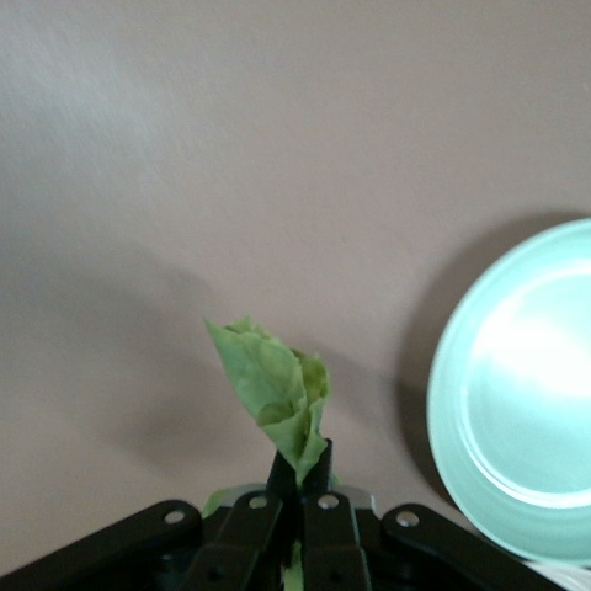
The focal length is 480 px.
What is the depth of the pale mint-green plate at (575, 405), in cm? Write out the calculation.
Real size ≈ 19.5 cm
Opposite edges: (576, 222), (576, 563)
Apparent size = 563 - 222 = 341 px
Distance = focal length × real size / apparent size = 480 × 19.5 / 341 = 27.4 cm
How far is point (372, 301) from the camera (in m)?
0.268
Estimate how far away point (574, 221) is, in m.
0.276
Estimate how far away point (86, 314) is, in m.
0.251
